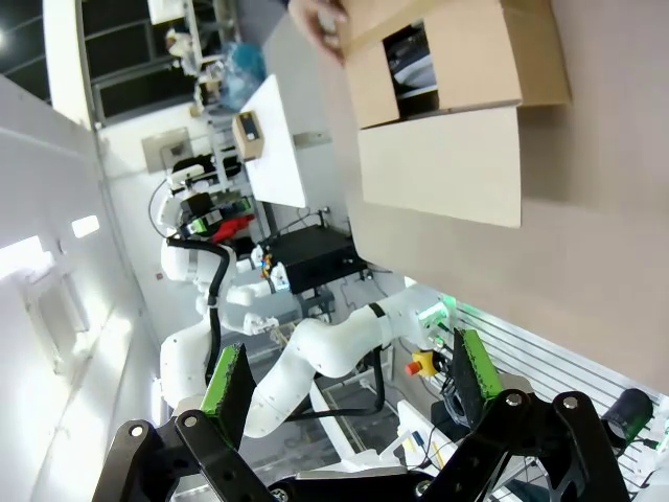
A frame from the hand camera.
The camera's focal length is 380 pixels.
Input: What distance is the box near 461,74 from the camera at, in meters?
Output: 0.359 meters.
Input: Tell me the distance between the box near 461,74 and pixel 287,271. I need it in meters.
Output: 2.388 meters.
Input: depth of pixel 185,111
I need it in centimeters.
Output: 498.8 centimeters.
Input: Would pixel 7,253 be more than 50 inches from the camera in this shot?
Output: Yes.
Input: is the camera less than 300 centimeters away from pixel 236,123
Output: Yes.
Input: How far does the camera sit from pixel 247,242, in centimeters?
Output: 535.0 centimeters.
